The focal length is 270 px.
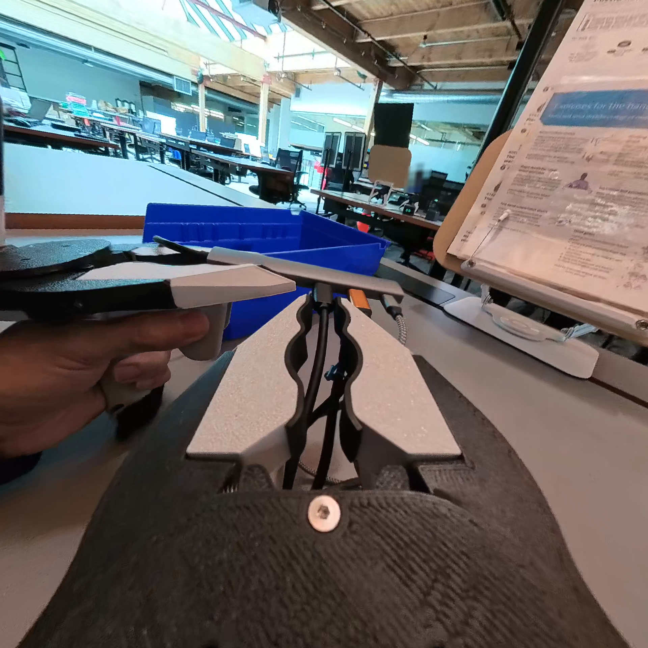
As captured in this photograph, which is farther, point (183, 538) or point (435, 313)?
point (435, 313)

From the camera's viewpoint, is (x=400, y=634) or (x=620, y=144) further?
(x=620, y=144)

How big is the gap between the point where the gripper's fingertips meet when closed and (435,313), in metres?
0.390

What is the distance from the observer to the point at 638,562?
182 millimetres

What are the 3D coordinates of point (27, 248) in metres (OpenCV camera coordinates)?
(-0.171, -0.044, 0.157)

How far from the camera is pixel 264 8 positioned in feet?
12.524

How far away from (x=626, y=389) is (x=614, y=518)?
0.895ft

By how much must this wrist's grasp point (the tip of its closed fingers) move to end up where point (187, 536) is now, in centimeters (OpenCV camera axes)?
(-2.3, 5.1, -10.6)

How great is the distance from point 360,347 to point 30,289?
0.139 m

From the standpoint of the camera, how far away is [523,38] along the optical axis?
14.285 feet

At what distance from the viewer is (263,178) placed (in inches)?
132.28

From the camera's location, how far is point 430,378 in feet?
0.275

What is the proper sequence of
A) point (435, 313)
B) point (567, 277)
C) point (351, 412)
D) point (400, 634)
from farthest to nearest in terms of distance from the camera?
point (435, 313) → point (567, 277) → point (351, 412) → point (400, 634)

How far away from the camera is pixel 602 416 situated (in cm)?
31.7

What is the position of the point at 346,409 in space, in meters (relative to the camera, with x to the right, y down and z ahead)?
(0.006, 0.023, 0.074)

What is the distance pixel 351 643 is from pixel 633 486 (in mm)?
347

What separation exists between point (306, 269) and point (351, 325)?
6.8cm

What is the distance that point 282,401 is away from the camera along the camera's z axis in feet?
0.250

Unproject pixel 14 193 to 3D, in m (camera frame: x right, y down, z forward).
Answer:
(-0.618, -0.261, 0.543)

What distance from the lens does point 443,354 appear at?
36.9 cm

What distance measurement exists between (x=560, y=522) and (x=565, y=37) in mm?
643

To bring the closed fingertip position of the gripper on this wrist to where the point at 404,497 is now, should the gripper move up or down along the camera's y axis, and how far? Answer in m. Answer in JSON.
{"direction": "down", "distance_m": 0.048}

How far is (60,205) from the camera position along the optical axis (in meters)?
0.532

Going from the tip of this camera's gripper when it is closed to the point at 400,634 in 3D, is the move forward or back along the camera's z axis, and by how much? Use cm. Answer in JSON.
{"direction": "back", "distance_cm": 11.5}

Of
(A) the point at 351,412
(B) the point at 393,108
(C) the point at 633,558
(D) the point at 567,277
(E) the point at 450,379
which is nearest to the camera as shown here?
(A) the point at 351,412

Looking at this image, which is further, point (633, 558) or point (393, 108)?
point (393, 108)

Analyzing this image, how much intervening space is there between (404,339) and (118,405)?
196 mm
